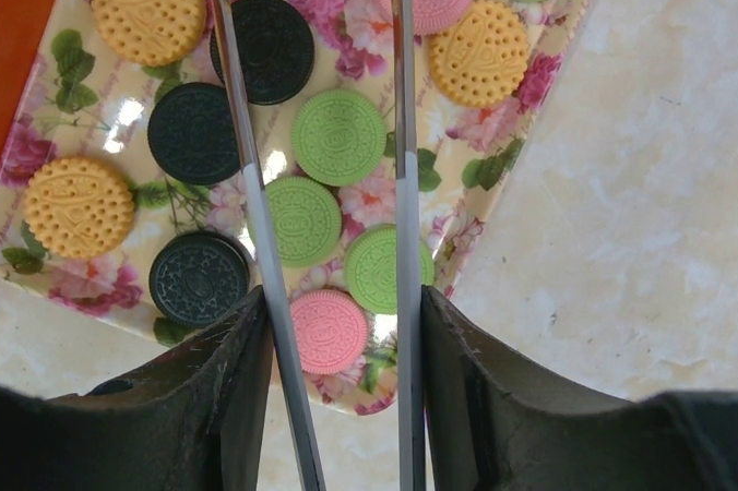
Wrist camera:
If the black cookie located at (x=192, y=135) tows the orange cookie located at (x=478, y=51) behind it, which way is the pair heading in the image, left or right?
left
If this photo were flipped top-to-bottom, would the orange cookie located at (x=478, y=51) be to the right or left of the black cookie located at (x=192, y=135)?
right
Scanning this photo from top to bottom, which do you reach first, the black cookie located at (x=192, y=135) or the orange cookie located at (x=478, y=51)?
the orange cookie
